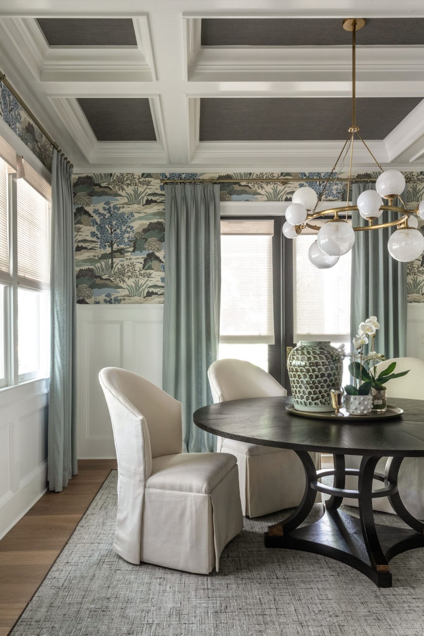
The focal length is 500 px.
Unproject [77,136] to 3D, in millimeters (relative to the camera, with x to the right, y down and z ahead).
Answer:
(-1045, -1405, 3846)

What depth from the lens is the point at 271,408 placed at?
2.74 m

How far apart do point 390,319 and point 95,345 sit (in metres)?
2.62

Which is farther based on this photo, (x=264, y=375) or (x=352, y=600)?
(x=264, y=375)

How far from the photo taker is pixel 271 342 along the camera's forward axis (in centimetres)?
454

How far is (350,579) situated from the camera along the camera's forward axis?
2213 mm

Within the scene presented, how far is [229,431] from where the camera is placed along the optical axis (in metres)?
2.12

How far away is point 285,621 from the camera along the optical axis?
74.8 inches

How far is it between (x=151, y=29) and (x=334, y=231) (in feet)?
4.45

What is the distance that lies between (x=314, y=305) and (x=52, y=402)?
2436 millimetres

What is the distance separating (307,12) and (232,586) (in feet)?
8.68

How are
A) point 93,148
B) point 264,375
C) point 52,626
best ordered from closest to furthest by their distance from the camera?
1. point 52,626
2. point 264,375
3. point 93,148

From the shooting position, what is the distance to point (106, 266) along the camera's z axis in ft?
14.6

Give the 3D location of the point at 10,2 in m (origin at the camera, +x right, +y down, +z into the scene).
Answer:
(-0.91, -1.43, 2.24)

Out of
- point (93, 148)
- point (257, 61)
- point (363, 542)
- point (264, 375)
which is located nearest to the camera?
point (363, 542)

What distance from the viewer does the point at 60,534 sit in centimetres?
275

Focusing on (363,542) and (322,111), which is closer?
(363,542)

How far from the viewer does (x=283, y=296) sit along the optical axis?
15.0ft

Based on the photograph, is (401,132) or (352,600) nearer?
(352,600)

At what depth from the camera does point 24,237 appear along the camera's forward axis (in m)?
3.26

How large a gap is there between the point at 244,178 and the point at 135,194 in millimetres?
1002

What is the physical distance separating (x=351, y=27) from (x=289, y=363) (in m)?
1.77

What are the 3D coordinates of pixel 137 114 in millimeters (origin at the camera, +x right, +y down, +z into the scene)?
(-549, -1495, 3639)
